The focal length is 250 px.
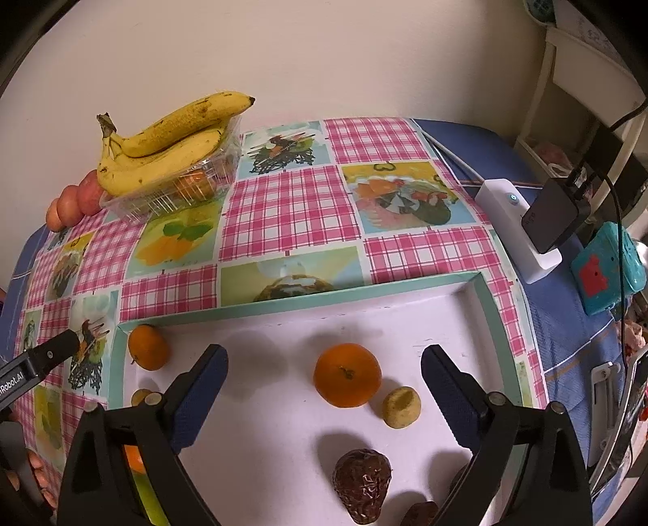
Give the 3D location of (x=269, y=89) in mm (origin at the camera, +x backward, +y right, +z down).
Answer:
(-270, -75, -267)

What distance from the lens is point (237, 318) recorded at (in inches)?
6.37

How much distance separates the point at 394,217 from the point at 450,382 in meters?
0.158

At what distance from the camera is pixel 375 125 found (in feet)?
0.982

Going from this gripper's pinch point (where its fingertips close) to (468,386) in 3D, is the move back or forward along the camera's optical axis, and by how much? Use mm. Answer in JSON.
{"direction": "back", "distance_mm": 59}

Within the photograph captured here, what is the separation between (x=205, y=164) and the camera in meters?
0.204

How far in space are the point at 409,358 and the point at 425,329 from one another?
0.081 feet

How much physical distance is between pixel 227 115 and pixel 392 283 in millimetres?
238

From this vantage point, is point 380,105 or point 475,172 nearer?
point 475,172

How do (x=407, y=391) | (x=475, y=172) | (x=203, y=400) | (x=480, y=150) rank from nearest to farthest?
(x=203, y=400) < (x=407, y=391) < (x=475, y=172) < (x=480, y=150)

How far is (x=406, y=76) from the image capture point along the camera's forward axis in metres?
0.263

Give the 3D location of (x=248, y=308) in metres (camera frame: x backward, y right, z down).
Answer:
(-0.154, -0.047, 0.019)

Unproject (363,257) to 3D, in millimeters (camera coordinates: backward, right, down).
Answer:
(-190, 31, -16)

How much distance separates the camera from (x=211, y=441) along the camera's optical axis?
5.24 inches

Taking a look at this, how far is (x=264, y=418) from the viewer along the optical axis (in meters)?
0.142

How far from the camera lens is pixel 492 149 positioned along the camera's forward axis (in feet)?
0.941

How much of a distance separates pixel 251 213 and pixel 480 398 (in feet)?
0.739

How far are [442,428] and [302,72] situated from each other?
418 millimetres

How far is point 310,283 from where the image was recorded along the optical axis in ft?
0.605

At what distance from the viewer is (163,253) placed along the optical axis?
21.0 cm

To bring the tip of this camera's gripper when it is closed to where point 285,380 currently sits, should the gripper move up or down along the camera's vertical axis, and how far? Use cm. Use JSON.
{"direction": "down", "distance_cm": 3.1}

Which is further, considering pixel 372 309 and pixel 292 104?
pixel 292 104

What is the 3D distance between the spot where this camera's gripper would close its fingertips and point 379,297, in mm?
55

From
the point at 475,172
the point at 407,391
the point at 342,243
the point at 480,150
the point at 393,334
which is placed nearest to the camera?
the point at 407,391

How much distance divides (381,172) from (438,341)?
18.7cm

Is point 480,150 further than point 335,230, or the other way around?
point 480,150

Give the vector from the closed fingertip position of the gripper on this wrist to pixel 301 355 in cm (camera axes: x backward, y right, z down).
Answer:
(-3.2, -1.5, 1.5)
